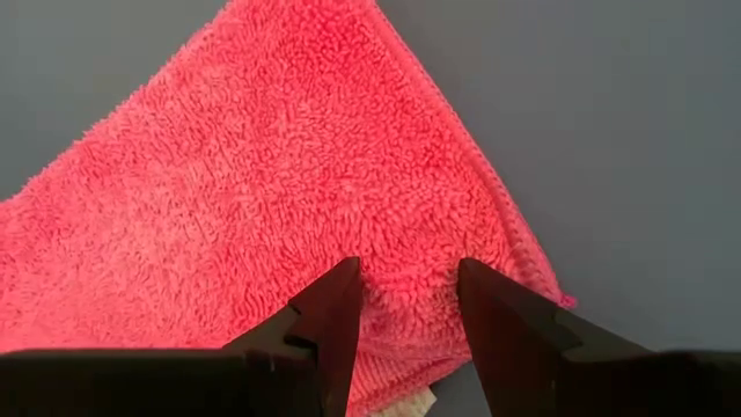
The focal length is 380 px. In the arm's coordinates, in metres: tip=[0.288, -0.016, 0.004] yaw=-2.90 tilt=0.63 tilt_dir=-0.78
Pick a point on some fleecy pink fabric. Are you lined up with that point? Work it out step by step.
Fleecy pink fabric: pixel (286, 160)
Spot straight below the gripper: (410, 274)
Error right in the image: about -0.044 m
Error up in the image: about 0.040 m
Image right, in the arm's axes = (cos(yaw), sin(yaw)) = (cos(-2.90), sin(-2.90)) = (-0.971, -0.239)
Image up, in the arm's axes = (-sin(yaw), cos(yaw)) = (0.239, -0.971)
Move = error right * image right + error up * image up = -0.044 * (-0.971, -0.239) + 0.040 * (0.239, -0.971) = (0.052, -0.028) m
Goal = tip + move = (0.288, -0.016) + (0.052, -0.028) = (0.340, -0.044) m
Distance to move = sqrt(0.052^2 + (-0.028)^2) = 0.059 m
Lined up (within 0.02 m)? 0.059 >= 0.02, so no
